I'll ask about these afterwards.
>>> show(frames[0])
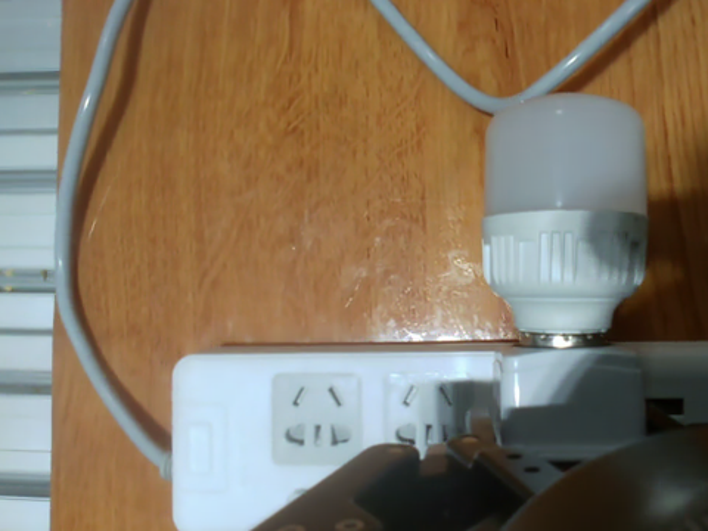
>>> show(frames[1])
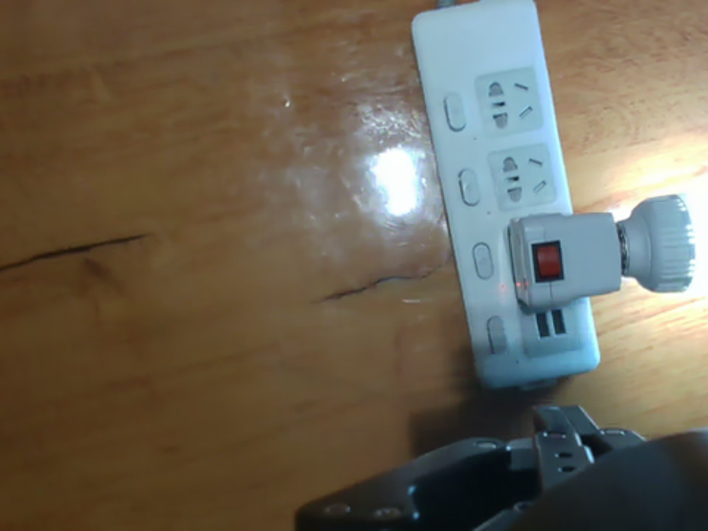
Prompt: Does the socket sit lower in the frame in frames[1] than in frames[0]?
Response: No

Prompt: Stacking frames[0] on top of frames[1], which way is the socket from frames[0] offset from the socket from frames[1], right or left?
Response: Left

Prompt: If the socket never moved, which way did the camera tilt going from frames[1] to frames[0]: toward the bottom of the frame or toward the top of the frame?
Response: Toward the top of the frame

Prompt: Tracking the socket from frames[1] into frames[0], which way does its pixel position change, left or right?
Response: Left

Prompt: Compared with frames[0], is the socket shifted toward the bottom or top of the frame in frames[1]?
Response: Top

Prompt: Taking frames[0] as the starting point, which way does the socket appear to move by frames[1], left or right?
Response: Right

